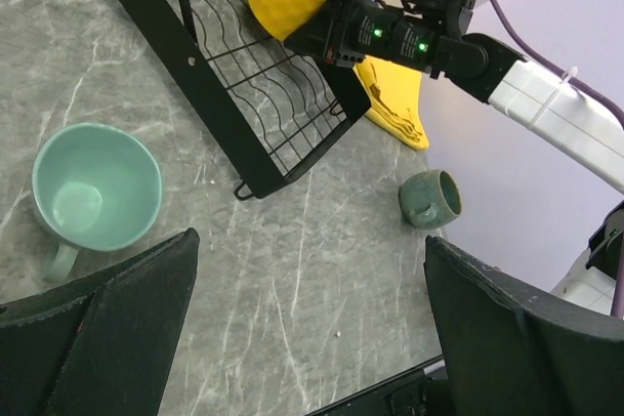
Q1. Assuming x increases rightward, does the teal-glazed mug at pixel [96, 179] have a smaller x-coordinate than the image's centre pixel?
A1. yes

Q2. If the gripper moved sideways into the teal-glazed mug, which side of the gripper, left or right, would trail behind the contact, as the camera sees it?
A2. right

